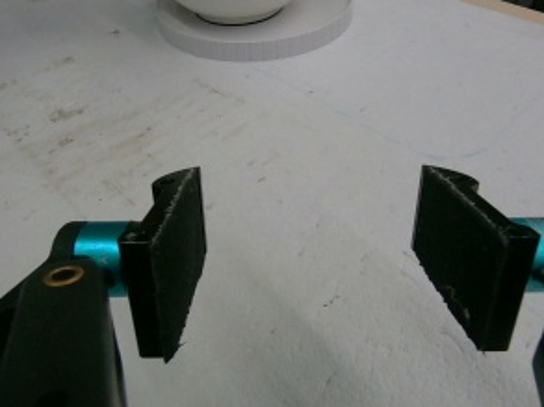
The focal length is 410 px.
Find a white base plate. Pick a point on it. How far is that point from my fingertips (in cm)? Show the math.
Where the fingertips would meet: pixel (309, 242), depth ≈ 11.2 cm
White base plate: pixel (312, 19), depth ≈ 31.3 cm
Forward = object depth - fingertip depth = 31.3 - 11.2 = 20.1 cm
Right of the fingertips ≈ 1.8 cm
Down from the fingertips ≈ -16.1 cm
Total distance = √(forward² + right² + down²) = √(20.1² + 1.8² + (-16.1)²) = 25.8 cm
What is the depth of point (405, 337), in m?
0.158
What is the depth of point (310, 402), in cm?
14.3
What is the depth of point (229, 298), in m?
0.172
